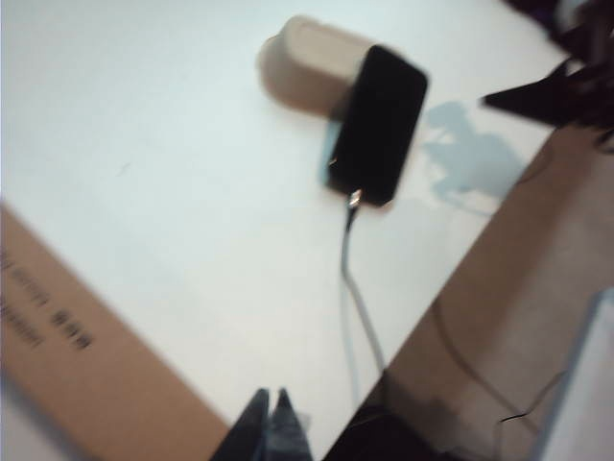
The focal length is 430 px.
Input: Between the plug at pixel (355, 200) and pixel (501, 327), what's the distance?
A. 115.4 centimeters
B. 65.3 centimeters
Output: A.
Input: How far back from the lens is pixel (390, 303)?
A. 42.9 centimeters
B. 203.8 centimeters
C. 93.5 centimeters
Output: A.
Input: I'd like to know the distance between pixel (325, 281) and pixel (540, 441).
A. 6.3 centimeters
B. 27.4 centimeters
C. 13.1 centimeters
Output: B.
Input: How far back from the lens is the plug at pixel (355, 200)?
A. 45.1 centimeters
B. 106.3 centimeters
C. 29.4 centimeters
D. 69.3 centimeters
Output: A.
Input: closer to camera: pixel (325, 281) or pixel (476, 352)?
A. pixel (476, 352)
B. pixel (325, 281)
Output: B.
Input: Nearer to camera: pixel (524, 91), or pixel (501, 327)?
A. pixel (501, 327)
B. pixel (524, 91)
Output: B.
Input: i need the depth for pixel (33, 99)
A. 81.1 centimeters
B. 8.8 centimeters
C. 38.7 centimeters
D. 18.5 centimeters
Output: C.
